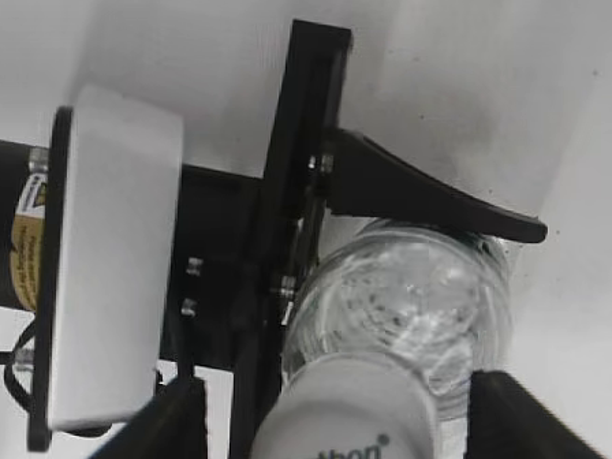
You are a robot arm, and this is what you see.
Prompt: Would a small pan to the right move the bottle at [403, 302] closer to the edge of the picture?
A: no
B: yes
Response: A

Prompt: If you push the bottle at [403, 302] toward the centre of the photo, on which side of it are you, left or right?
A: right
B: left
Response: A

